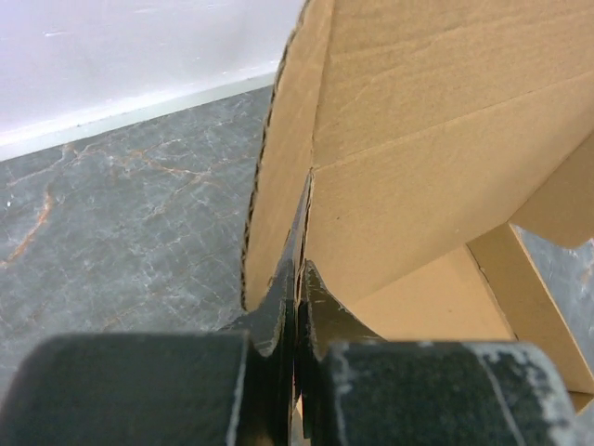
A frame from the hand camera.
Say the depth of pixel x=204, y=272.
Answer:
37 centimetres from the camera.
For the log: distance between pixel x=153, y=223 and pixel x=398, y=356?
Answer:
39 centimetres or so.
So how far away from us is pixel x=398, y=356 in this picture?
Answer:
Approximately 3 centimetres.
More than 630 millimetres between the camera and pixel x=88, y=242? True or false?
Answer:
false
